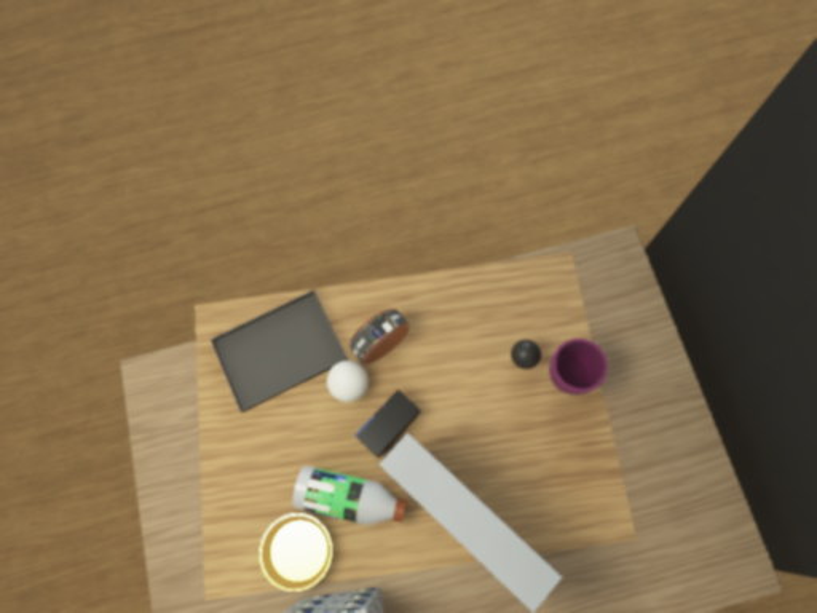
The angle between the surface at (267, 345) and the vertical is 90°.
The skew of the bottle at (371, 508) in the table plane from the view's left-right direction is 13°.
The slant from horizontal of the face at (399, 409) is 0°.
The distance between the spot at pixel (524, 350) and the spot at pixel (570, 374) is 8.0 cm.
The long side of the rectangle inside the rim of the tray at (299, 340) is 16.3 cm.
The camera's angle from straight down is 17°.
